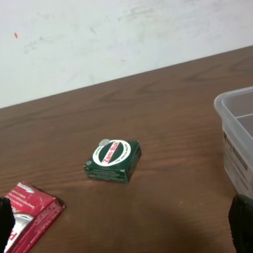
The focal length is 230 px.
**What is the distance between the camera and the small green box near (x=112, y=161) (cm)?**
31.4 cm

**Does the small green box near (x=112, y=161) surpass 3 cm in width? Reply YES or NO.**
YES

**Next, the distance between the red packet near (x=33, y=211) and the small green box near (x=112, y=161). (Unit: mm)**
117 mm

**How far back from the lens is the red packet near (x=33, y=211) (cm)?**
26.5 cm

